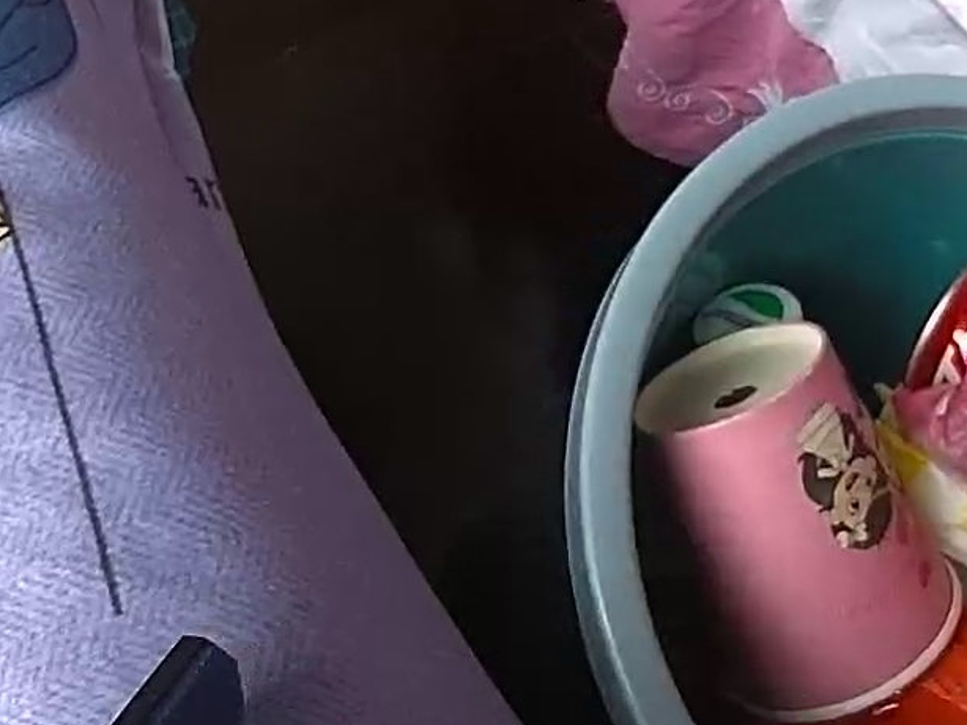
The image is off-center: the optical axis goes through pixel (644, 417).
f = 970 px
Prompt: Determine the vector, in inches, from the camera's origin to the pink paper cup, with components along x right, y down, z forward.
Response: (1.9, 1.9, 8.8)

